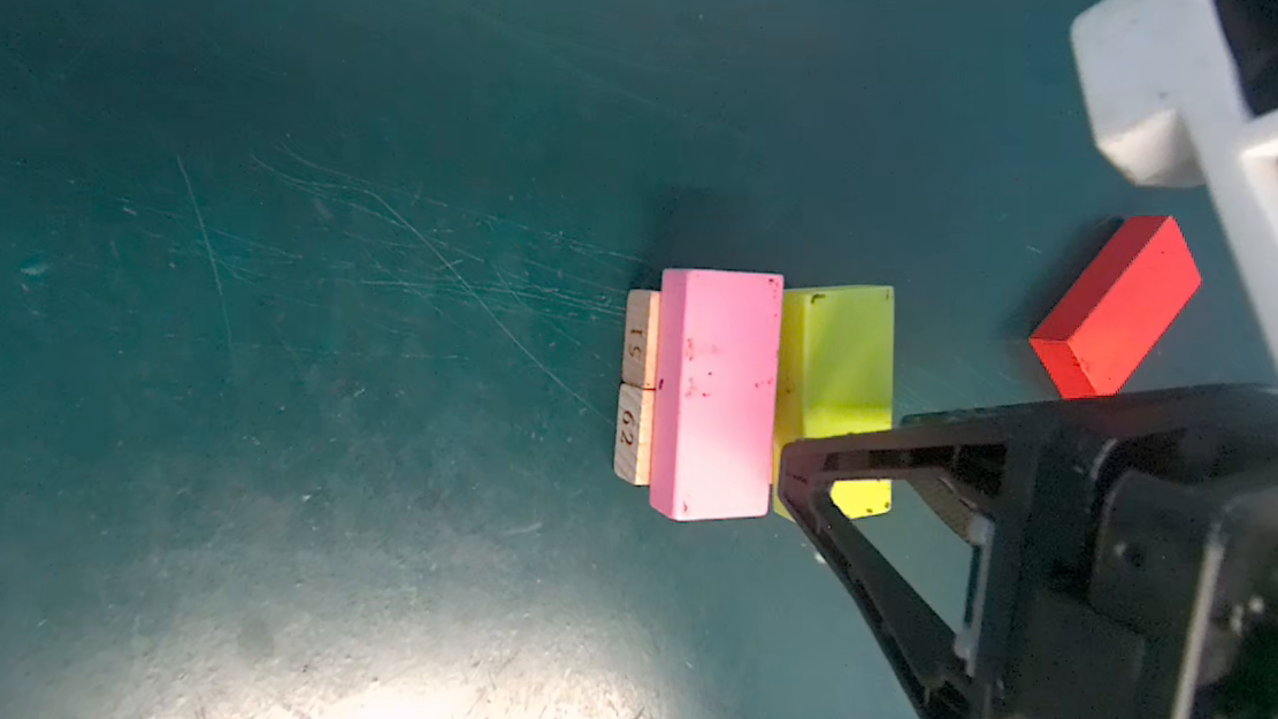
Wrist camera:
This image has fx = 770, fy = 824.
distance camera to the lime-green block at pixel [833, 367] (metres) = 0.20
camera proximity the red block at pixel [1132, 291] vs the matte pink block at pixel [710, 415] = matte pink block
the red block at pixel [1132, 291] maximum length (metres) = 0.07
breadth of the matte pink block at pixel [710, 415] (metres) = 0.03
